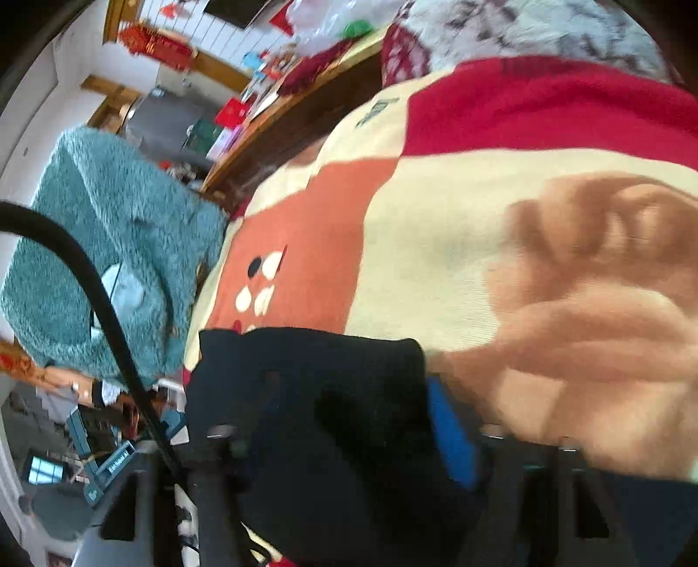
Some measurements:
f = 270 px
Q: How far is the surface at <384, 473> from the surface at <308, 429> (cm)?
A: Best guess: 4.6 cm.
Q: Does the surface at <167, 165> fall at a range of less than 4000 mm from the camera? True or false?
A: true
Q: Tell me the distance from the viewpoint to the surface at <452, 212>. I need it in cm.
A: About 12.7 cm.
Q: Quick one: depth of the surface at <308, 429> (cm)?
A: About 13.1 cm from the camera.
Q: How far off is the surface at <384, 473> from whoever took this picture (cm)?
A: Approximately 10.7 cm.
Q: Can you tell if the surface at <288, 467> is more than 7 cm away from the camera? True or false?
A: true
